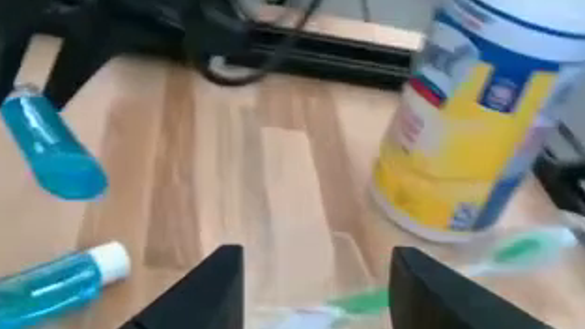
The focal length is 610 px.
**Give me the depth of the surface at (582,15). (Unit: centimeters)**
36.7

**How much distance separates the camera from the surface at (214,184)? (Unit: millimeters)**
461

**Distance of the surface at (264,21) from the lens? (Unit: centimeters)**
68.9

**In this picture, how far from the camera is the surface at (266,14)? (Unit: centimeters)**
72.2

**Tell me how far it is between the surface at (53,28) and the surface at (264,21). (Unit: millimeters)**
233

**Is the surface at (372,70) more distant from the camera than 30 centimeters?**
Yes.

